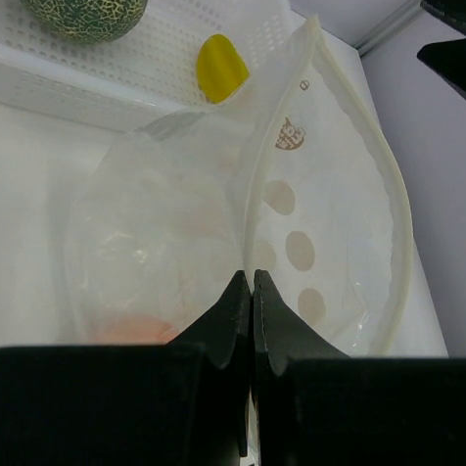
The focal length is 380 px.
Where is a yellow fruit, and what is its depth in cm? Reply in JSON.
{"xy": [221, 69], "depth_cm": 45.9}
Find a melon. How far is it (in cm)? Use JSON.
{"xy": [84, 20], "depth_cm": 32.7}
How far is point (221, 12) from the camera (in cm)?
51.0
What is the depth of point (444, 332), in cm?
70.7
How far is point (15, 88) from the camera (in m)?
0.300
